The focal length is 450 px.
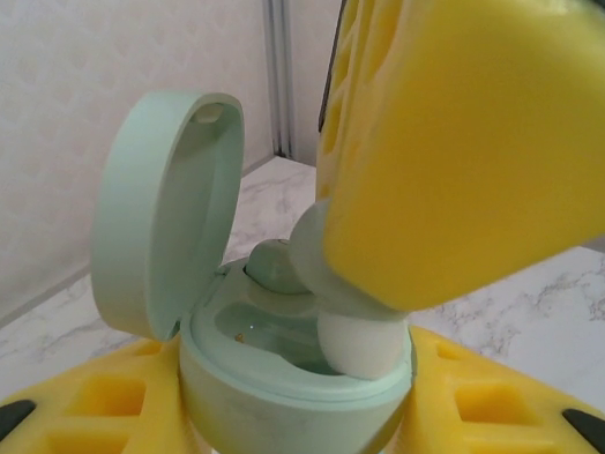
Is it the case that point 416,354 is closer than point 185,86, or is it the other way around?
point 416,354

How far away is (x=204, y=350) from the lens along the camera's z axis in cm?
7.4

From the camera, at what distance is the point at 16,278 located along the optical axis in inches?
22.19

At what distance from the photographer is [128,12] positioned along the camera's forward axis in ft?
1.86

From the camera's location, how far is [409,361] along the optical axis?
3.07 inches

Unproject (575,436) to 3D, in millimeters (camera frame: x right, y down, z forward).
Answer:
(37, 28, 61)

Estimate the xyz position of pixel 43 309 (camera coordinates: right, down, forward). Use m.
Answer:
(-0.323, 0.102, 0.551)

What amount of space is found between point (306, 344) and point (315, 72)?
0.81 metres

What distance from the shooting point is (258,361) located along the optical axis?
0.07m

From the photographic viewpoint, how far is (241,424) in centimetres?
7.1

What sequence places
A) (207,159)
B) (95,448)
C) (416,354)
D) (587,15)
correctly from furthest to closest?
(207,159) > (416,354) > (95,448) > (587,15)

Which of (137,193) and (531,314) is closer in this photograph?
(137,193)

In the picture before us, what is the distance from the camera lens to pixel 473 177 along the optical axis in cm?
4.4

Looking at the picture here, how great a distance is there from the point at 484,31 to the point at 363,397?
0.05m

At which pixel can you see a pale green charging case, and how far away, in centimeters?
(284, 409), 6.8 centimeters

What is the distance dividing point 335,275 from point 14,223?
59.2 cm

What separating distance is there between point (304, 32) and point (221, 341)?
2.652 feet

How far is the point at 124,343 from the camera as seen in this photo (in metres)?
0.50
